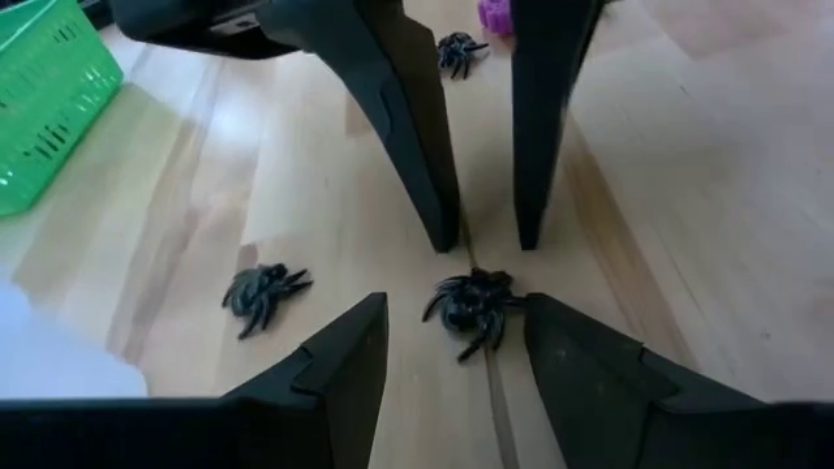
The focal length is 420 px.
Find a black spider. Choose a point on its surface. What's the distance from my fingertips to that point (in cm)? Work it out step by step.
Where the fingertips would meet: pixel (459, 312), depth ~ 11.0 cm
Black spider: pixel (472, 304), depth ~ 11.5 cm
Forward = object depth - fingertip depth = 11.5 - 11.0 = 0.5 cm
Right of the fingertips ~ 0.4 cm
Down from the fingertips ~ -0.1 cm
Total distance = sqrt(forward**2 + right**2 + down**2) = sqrt(0.5**2 + 0.4**2 + (-0.1)**2) = 0.6 cm
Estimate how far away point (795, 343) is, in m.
0.089
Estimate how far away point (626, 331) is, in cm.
10.1
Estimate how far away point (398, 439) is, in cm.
10.3
